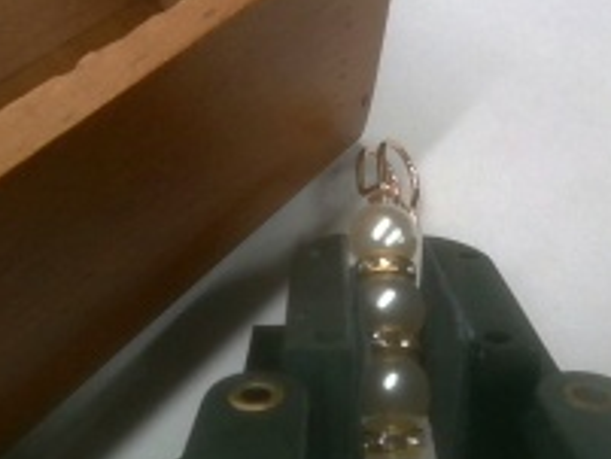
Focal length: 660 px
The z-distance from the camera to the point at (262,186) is 0.11 m.
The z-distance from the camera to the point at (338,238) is 0.10 m.
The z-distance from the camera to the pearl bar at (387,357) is 0.09 m.
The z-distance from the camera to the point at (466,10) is 0.15 m.
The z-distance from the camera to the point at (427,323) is 0.09 m.
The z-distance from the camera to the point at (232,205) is 0.10 m.
